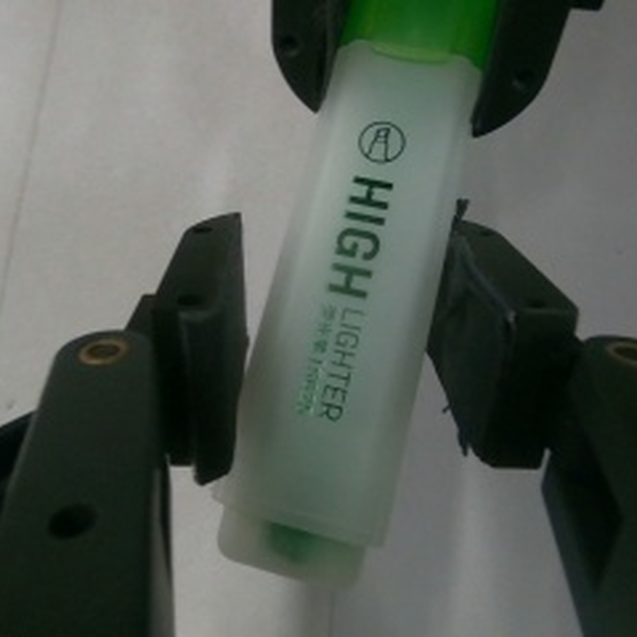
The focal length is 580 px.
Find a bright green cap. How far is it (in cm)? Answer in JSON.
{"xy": [415, 30], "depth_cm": 8.2}
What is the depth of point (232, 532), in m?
0.077
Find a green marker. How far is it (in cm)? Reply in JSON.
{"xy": [306, 492], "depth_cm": 7.3}
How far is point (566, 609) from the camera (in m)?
0.118
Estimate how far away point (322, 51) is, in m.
0.087
